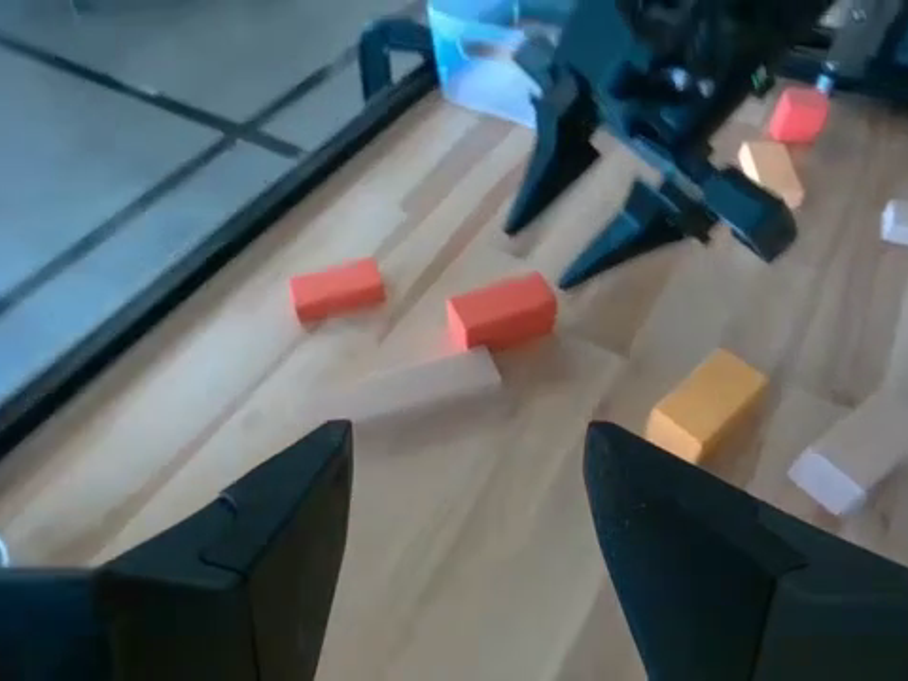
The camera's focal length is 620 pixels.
- If the photo were flipped upside down, which of the plain light wooden cube at <874, 437> or the orange block at <500, 314> would end up nearer the bottom edge?
- The orange block.
- Would a right-to-left scan of this photo reach the plain light wooden cube at <874, 437> before the orange block at <500, 314>?
- Yes.
- In top-left-origin pixel coordinates, is the y of the plain light wooden cube at <874, 437> minus the y of the orange block at <500, 314> positive or negative?
- Positive.
- If I tell someone standing where the camera is to look right of the orange block at <500, 314> to find the plain light wooden cube at <874, 437>, is that correct advice?
- Yes.
